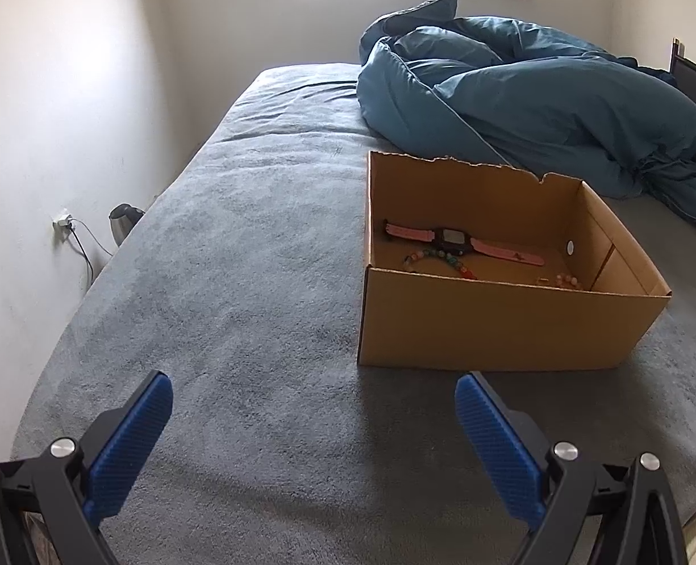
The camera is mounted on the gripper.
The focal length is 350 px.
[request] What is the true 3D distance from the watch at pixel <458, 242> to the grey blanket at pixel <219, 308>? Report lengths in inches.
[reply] 11 in
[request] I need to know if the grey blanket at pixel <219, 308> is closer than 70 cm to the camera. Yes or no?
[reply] yes
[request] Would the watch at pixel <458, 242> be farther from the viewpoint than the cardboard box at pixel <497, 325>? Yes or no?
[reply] yes
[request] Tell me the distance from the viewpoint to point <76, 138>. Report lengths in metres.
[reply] 0.94 m
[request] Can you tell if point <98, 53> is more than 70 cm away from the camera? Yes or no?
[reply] yes
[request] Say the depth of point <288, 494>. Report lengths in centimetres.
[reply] 21 cm
